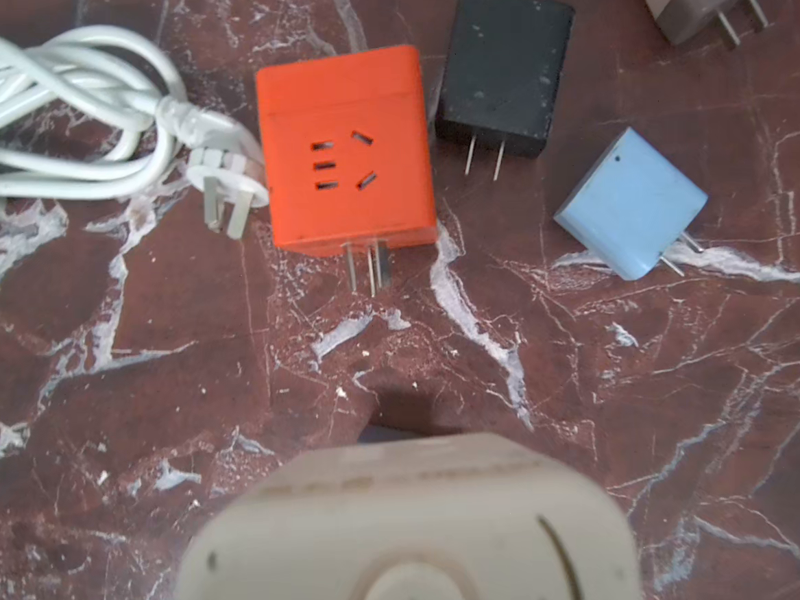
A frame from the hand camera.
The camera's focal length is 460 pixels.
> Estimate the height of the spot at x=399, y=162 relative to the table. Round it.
It's 6 centimeters up.
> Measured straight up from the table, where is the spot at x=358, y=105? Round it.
Its height is 6 centimeters.
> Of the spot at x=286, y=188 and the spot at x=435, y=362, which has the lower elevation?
It's the spot at x=435, y=362.
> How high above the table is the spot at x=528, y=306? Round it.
Its height is 0 centimeters.
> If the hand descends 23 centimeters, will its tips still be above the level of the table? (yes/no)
No
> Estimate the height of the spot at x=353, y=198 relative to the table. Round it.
It's 6 centimeters up.
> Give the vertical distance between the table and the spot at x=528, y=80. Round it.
Its height is 3 centimeters.
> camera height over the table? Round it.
It's 22 centimeters up.
